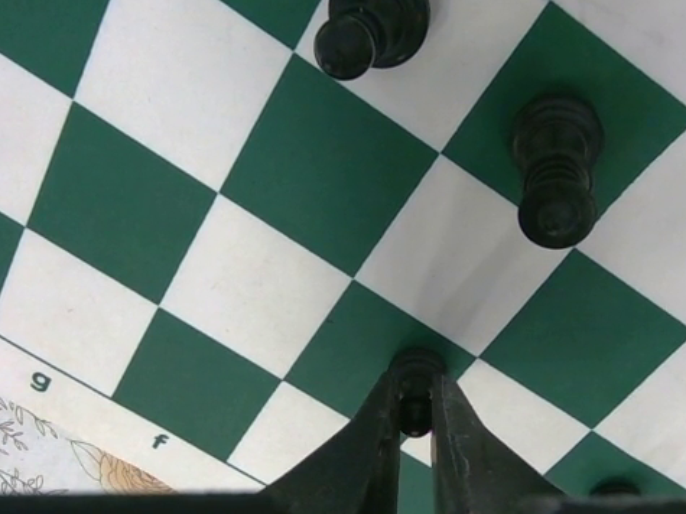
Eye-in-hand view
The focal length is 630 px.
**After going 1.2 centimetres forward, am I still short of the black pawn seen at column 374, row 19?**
Yep.

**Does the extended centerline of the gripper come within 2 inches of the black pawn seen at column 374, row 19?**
Nope.

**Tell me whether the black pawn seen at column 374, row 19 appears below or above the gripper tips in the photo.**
Above.

